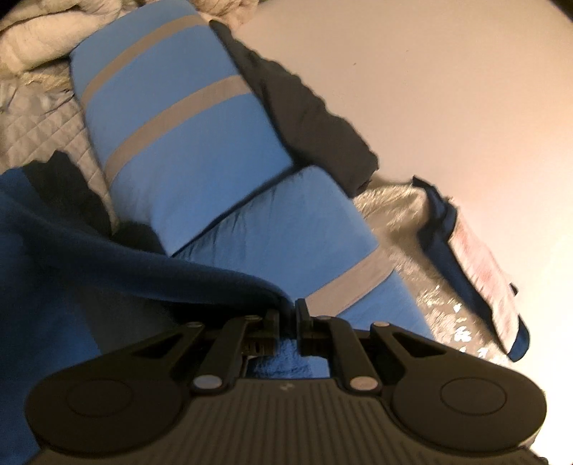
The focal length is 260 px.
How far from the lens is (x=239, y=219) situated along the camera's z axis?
1.237ft

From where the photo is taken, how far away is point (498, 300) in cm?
36.2

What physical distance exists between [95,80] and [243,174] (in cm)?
38.1

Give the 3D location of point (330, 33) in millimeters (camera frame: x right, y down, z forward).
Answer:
(126, -600, 592)

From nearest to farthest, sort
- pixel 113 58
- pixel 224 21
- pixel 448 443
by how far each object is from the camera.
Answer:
pixel 448 443 < pixel 113 58 < pixel 224 21

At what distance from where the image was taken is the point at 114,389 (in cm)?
4.7

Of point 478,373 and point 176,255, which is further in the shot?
point 176,255

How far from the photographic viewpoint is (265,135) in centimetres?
39.8

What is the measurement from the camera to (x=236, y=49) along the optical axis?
399mm

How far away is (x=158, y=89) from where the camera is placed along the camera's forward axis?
0.360 m

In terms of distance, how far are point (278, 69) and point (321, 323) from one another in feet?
1.682

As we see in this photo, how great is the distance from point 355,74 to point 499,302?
629 millimetres

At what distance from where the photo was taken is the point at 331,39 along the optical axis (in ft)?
1.949

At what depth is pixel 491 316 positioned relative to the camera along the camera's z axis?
1.188ft

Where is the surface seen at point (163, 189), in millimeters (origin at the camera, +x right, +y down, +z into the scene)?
(-185, -79, 372)

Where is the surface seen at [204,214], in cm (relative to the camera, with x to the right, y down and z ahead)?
(-12.3, -4.2, 39.2)

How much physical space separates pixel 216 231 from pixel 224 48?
13.24 inches

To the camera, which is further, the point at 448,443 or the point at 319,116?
the point at 319,116

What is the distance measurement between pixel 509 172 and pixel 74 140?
0.990 metres

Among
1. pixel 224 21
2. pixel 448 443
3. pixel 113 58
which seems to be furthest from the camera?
pixel 224 21

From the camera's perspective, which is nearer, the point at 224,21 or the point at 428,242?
the point at 428,242

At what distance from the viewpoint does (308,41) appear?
2.018ft

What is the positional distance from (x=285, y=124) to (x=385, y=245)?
267 millimetres
